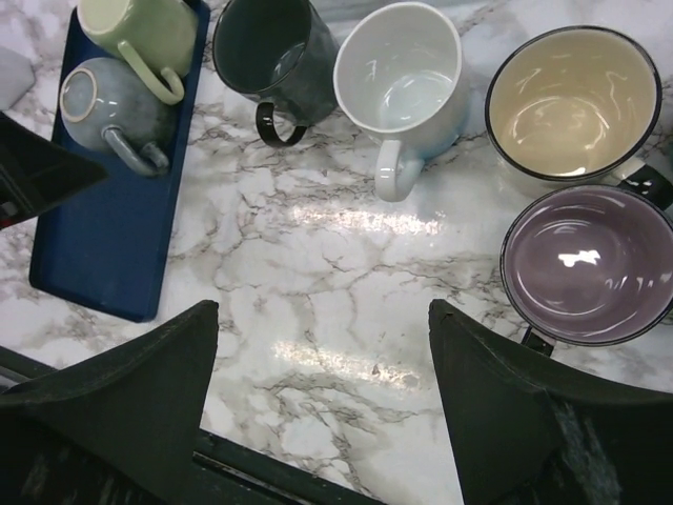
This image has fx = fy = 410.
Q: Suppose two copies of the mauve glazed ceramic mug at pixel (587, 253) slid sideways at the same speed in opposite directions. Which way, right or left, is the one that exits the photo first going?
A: right
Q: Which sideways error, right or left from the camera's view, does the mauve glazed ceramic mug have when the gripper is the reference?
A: right
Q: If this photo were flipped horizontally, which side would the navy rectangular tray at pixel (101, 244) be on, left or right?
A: right
